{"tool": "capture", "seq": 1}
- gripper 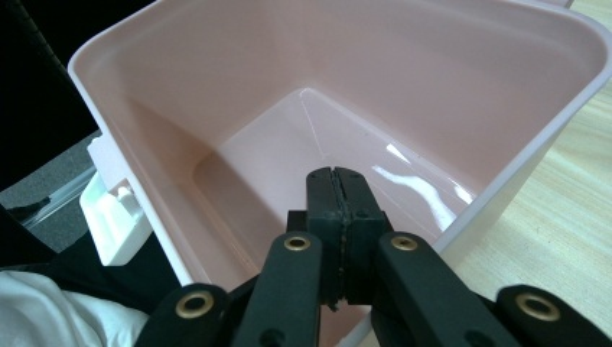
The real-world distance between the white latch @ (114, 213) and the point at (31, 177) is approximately 150.5 centimeters.
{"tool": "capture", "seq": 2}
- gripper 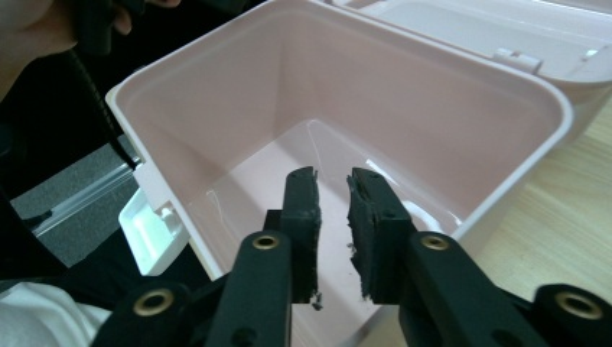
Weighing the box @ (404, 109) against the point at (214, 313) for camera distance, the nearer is the point at (214, 313).
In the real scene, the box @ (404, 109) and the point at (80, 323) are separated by 30.7 centimeters, point to point.
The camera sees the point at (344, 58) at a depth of 23.8 centimeters.
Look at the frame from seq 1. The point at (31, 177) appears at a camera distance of 124.7 centimeters.
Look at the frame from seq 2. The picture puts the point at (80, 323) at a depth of 25.5 centimeters.
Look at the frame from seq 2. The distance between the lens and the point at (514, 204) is 23.8 centimeters.
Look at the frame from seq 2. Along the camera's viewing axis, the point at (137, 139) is 17.1 centimeters out.
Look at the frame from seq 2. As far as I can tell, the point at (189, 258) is 34.4 centimeters from the camera.
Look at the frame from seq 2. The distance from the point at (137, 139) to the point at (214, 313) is 13.7 centimeters.
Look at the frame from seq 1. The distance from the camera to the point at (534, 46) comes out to 12.4 centimeters.
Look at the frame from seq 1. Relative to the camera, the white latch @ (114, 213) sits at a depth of 13.6 centimeters.
